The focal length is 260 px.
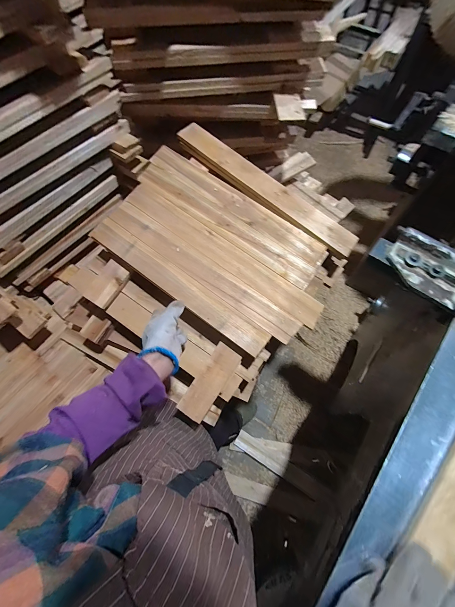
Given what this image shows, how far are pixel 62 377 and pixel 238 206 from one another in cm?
64.3

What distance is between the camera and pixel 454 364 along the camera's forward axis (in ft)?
1.448

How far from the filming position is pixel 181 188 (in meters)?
0.648

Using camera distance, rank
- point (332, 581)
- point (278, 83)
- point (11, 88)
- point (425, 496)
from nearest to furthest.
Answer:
1. point (332, 581)
2. point (425, 496)
3. point (11, 88)
4. point (278, 83)

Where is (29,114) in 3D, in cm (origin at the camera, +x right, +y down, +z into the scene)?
(-39.6, -37.6, 52.6)

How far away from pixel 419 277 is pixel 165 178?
1.969ft

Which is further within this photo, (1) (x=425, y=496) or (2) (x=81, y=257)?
(2) (x=81, y=257)

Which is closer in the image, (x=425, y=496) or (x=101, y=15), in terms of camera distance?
(x=425, y=496)

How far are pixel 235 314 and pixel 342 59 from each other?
6.422 ft

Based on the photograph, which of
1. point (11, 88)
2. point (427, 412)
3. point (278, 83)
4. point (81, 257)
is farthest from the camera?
point (81, 257)

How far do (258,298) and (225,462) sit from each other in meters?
0.847

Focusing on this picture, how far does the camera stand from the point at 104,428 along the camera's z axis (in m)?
0.353

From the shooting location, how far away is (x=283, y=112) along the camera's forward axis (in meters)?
0.617

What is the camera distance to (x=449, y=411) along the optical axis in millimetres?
408

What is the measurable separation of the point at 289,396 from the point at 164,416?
0.720 metres

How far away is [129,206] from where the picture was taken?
0.632 meters

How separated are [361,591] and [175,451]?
0.324 meters

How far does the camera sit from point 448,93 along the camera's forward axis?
73.0 centimetres

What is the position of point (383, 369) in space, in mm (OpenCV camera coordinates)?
(373, 157, 628)

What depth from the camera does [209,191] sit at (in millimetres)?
641

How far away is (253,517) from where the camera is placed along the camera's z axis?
1012mm

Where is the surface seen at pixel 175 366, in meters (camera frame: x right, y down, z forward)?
(-0.088, 0.105, 0.444)

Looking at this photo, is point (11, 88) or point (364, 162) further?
point (364, 162)
